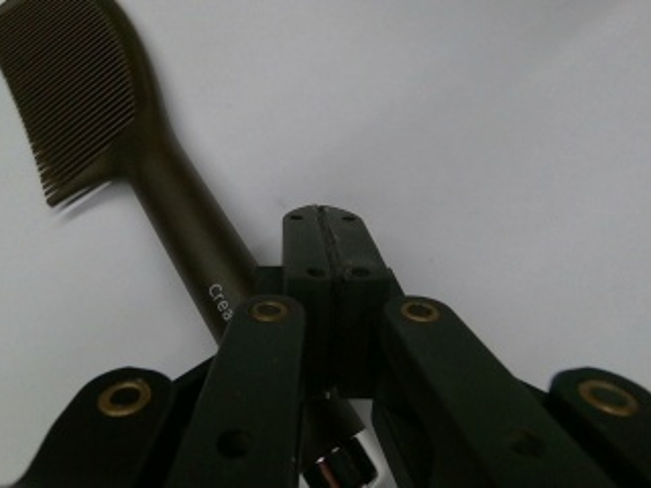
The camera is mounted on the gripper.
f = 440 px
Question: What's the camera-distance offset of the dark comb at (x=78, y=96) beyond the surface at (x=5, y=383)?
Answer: 2.8 cm

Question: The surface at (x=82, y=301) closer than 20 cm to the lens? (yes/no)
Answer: Yes

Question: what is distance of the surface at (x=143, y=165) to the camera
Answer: 12.6 cm

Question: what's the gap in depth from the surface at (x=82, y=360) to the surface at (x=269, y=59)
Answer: 2.7 cm

